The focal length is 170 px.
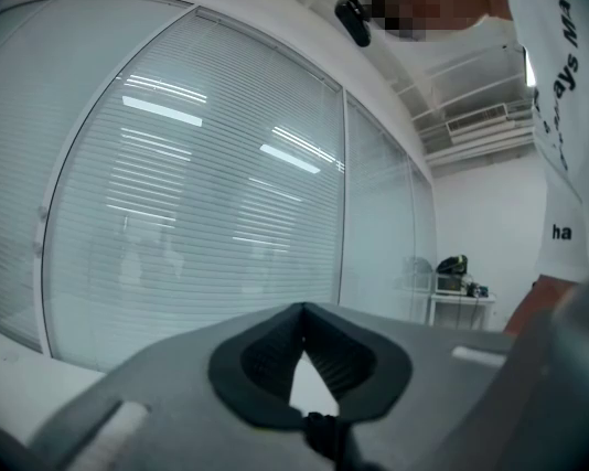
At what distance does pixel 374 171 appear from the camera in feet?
4.490

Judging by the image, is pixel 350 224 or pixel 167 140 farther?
pixel 350 224

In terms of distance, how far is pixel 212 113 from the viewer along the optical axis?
607mm

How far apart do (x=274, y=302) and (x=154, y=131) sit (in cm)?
91.8

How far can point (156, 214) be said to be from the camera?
50.6 cm

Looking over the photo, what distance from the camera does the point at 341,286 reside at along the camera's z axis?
3.424 feet

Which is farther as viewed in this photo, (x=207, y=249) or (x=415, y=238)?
(x=415, y=238)

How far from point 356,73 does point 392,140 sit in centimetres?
93.5

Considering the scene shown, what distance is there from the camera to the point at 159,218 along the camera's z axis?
1.682 ft

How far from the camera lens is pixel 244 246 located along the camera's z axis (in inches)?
27.48

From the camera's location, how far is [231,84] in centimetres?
64.5

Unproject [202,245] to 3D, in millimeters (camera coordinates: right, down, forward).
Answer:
(-359, 42, 601)

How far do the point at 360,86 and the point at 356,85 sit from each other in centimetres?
7.6

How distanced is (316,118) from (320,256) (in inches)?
36.11

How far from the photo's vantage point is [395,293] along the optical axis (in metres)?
1.507

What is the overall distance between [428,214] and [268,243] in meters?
2.812

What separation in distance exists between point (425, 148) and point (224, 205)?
4099 mm

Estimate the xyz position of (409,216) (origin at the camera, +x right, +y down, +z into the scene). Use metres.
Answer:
(1.411, -0.212, 1.796)

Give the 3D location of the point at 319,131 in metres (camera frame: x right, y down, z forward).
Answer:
(0.168, -0.691, 0.984)

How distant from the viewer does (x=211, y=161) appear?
619mm

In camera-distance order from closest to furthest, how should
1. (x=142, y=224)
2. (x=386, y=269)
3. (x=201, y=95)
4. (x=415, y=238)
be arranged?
(x=142, y=224) → (x=201, y=95) → (x=386, y=269) → (x=415, y=238)

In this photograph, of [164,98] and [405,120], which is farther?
[405,120]

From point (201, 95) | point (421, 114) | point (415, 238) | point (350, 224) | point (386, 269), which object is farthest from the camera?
point (421, 114)
